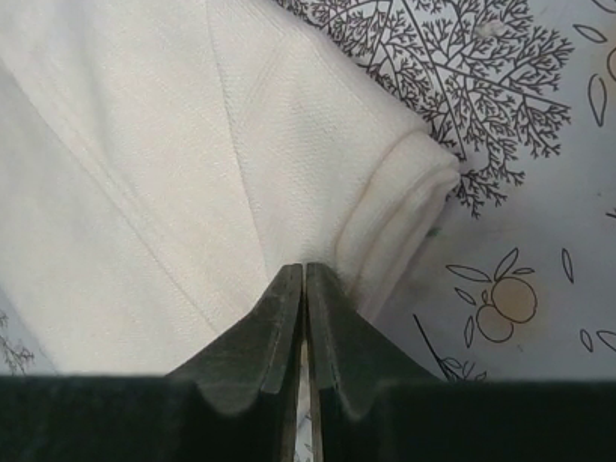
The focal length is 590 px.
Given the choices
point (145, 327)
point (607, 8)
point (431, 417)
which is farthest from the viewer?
point (145, 327)

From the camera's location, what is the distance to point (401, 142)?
0.13 metres

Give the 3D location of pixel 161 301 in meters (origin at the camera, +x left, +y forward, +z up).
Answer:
(0.047, 0.190, -0.022)

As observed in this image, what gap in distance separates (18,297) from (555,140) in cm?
21.7

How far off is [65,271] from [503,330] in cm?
16.3

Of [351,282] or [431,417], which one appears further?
[351,282]

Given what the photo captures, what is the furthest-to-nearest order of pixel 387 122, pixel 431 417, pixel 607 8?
pixel 387 122 → pixel 607 8 → pixel 431 417

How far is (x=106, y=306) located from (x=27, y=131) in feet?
0.25

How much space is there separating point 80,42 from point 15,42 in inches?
1.69

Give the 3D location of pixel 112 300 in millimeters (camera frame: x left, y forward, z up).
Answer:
(68, 207, -24)

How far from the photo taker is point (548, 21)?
0.373 feet

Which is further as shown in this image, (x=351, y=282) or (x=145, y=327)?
(x=145, y=327)

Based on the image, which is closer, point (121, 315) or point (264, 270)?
point (264, 270)

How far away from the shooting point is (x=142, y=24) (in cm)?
17.1

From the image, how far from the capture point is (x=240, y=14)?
0.15 meters

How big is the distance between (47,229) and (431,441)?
222mm

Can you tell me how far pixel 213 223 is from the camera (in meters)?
0.17

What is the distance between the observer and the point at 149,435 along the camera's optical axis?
0.03 m

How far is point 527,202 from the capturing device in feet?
0.40

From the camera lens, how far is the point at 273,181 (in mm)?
150

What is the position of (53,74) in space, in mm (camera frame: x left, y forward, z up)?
(88, 203, 54)

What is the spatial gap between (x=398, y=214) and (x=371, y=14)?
0.05 m

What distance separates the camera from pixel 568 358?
4.86 inches
